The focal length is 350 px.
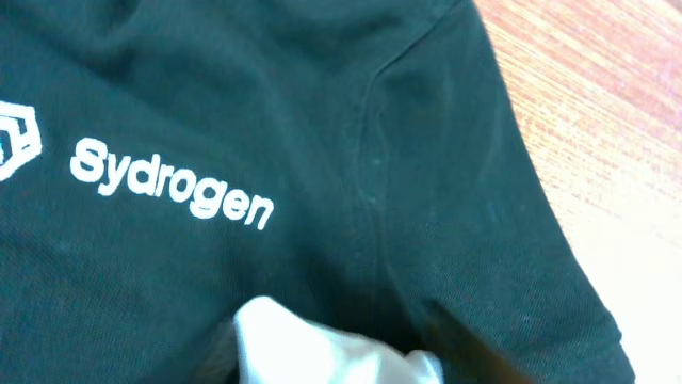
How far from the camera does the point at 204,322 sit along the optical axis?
0.10m

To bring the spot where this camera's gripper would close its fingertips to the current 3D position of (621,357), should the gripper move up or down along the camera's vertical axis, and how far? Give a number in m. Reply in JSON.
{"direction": "down", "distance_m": 0.029}

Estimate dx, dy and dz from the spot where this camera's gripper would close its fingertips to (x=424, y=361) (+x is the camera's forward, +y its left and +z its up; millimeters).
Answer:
(-8, -22, -9)

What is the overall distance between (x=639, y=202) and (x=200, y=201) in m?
0.21

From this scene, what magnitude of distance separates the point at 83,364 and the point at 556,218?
18.3 centimetres

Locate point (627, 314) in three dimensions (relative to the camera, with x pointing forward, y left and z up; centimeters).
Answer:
(16.0, -13.3, -5.6)

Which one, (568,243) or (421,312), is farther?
(568,243)

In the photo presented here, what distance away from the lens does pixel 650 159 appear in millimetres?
192

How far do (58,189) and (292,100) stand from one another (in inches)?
2.89

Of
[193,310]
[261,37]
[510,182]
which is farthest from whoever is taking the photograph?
[510,182]

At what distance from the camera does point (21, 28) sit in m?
0.10

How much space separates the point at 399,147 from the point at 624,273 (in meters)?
0.13

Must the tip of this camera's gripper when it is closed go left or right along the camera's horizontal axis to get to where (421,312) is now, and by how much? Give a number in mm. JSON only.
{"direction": "right", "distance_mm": 28}

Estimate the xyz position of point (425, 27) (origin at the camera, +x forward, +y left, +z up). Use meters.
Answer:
(0.135, -0.033, 0.065)

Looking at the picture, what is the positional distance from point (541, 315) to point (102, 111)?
0.551 ft

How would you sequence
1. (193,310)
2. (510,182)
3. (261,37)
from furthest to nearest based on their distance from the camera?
(510,182)
(261,37)
(193,310)

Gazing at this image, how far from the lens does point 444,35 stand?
13.7cm

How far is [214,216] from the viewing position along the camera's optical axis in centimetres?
10.4

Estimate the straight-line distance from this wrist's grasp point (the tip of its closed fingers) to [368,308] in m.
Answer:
0.02

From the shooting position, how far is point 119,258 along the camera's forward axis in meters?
0.10

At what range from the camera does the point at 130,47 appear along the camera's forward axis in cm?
10.5

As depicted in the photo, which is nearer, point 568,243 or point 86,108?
point 86,108

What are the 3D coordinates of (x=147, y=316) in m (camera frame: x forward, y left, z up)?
(0.094, 0.053, -0.034)

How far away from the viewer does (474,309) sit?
4.98 inches

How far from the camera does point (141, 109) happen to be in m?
0.11

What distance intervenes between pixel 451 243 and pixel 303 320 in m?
0.06

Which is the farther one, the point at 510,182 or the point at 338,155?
the point at 510,182
